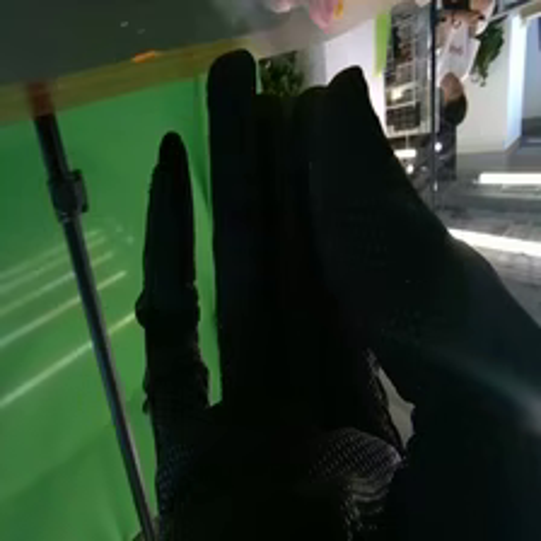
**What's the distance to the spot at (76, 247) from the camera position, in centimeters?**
About 35.0 centimeters.

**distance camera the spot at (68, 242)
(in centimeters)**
Close to 34.7 centimeters.

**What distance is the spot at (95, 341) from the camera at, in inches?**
Looks like 14.6 inches.

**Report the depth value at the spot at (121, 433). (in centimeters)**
Around 39.7 centimeters.

